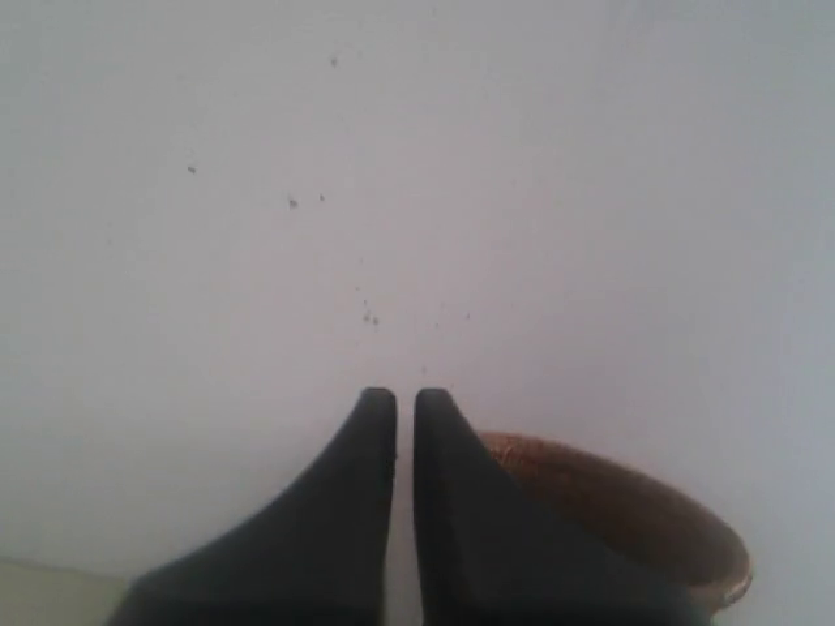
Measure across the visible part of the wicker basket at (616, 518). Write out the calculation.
True size ≈ 23.9 cm
Edge pixels: (514, 434), (747, 586)
Apparent size = √((747 - 514)² + (586 - 434)²) = 278 px
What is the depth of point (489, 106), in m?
0.595
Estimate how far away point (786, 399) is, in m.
0.663
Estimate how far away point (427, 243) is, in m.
0.609
